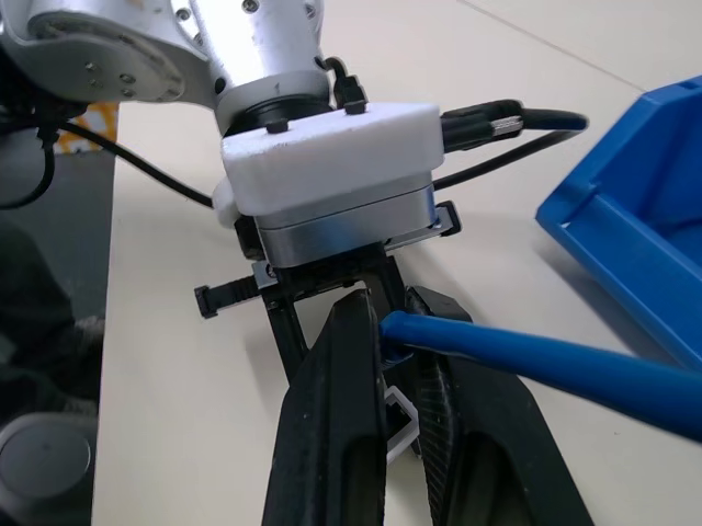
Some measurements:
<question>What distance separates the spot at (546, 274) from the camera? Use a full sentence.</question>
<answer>In camera coordinates, the spot at (546, 274) has a depth of 21.4 cm.</answer>
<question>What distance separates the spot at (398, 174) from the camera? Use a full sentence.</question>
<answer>In camera coordinates, the spot at (398, 174) has a depth of 10.5 cm.</answer>
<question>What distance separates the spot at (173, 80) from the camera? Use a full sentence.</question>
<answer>In camera coordinates, the spot at (173, 80) has a depth of 17.3 cm.</answer>
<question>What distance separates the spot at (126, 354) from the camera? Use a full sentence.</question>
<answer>In camera coordinates, the spot at (126, 354) has a depth of 21.2 cm.</answer>
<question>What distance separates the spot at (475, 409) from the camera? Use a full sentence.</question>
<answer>In camera coordinates, the spot at (475, 409) has a depth of 6.2 cm.</answer>
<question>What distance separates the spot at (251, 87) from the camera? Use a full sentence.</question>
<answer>In camera coordinates, the spot at (251, 87) has a depth of 14.9 cm.</answer>
